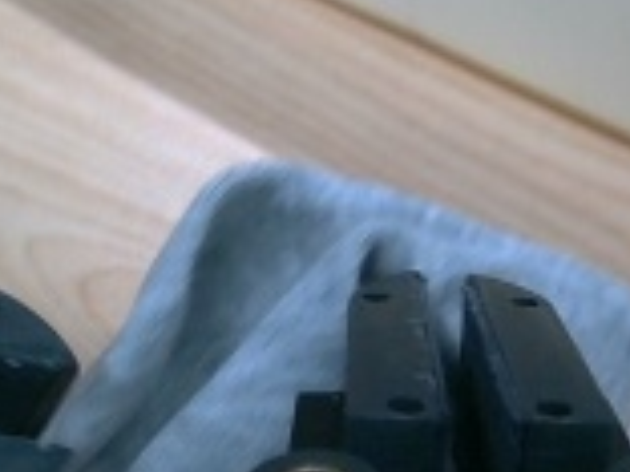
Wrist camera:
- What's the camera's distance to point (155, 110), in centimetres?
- 19.4 cm.
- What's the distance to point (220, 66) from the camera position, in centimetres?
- 20.1 cm.
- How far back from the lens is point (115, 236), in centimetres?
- 17.5 cm.
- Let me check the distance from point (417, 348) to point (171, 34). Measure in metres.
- 0.144 m.
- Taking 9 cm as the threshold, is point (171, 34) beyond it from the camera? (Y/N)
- Y.
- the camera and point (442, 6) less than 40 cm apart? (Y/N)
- Y.
